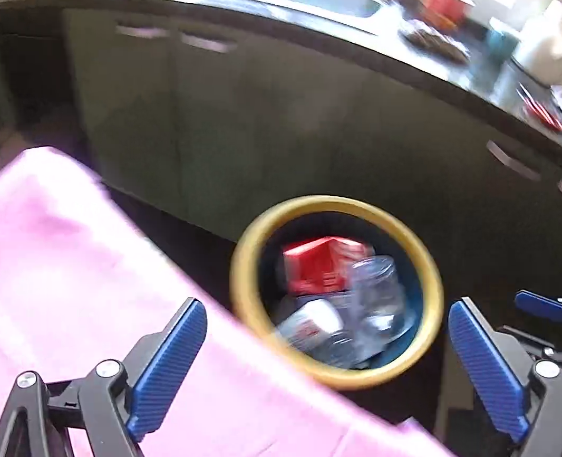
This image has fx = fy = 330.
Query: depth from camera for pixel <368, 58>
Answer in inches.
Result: about 18.0 inches
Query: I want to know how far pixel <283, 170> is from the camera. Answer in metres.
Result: about 0.724 metres
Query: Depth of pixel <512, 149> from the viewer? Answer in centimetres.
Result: about 45.7 centimetres
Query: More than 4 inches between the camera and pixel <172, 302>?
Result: yes
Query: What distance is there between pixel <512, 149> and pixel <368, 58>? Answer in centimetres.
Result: about 30.4 centimetres
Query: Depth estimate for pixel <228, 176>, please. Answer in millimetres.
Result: about 813 millimetres
